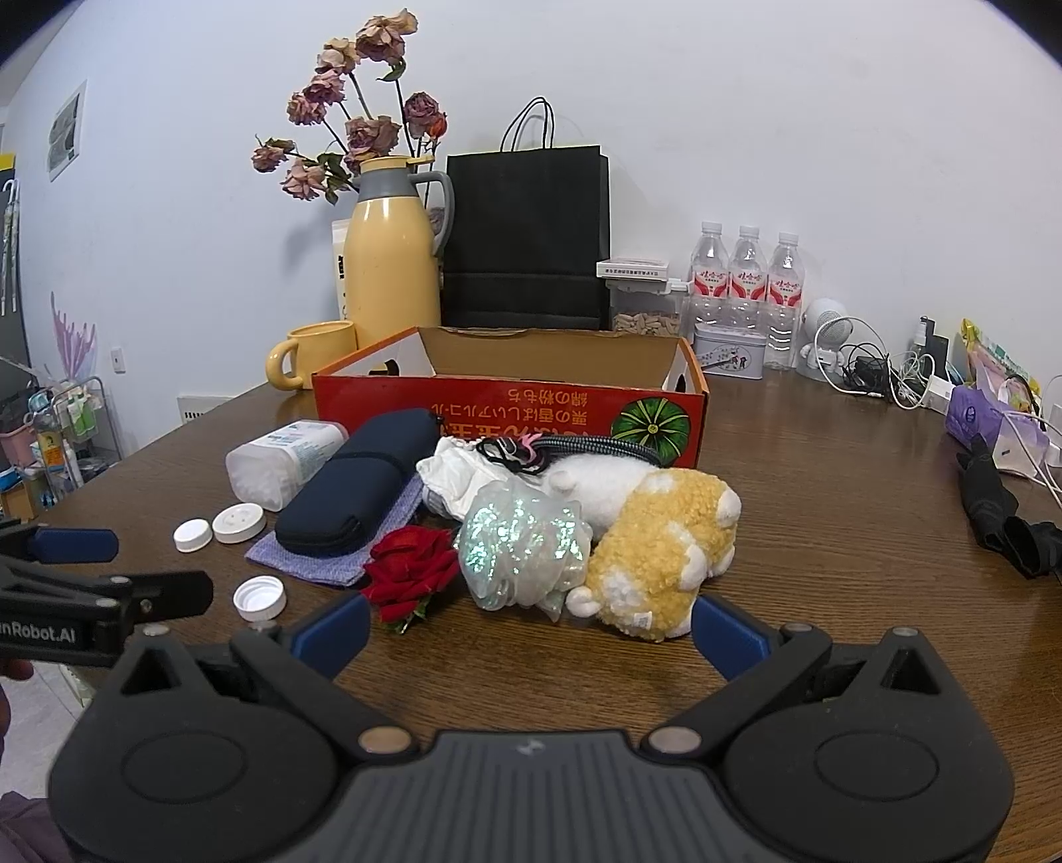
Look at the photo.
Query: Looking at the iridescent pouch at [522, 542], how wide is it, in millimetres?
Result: Roughly 61 millimetres
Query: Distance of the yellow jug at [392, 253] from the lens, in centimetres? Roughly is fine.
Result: Roughly 60 centimetres
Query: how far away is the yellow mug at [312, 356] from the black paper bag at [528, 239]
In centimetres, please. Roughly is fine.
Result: Roughly 36 centimetres
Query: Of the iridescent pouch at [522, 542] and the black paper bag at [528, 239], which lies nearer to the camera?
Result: The iridescent pouch
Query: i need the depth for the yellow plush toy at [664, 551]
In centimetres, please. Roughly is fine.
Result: Roughly 21 centimetres
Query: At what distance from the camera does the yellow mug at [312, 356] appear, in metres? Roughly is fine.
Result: Roughly 0.59 metres
